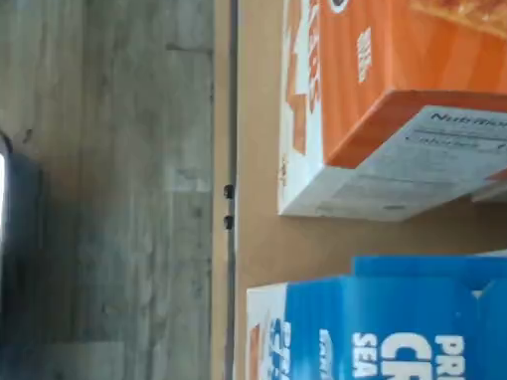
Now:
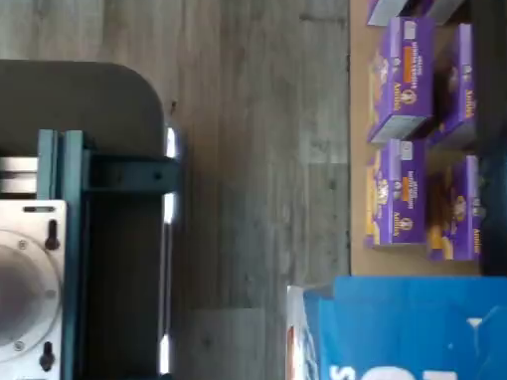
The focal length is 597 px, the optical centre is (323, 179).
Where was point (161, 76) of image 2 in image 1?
[18, 103]
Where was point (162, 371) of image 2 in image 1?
out of view
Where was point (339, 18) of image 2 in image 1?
[207, 49]
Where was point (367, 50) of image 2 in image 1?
hidden
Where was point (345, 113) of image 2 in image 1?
[211, 142]
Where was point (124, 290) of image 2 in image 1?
out of view
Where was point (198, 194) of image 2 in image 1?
[54, 224]
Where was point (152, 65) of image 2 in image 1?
[8, 92]
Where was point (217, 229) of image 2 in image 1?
[73, 260]
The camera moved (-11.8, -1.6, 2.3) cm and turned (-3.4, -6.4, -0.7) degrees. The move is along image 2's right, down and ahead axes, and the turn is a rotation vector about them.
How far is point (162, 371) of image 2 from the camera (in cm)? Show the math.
In image 1: out of view, so can't triangulate
Depth: about 66.7 cm
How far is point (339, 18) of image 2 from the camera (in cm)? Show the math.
In image 1: (207, 49)
Lens distortion: small
Without the rotation = (207, 49) rotated by (3.4, 6.4, 0.7) degrees = (276, 13)
Shift in x = 276 - 339 = -63 px
Pixels from centre = 276 - 323 = -47 px
Depth = (focal length * move right - pixels from centre * move ahead) / shift = (597 * (-11.8) - (-47) * 2.3) / (-63) = (-7044.6 - (-108.1)) / (-63) = -6936.5 / (-63) = 110.1 cm
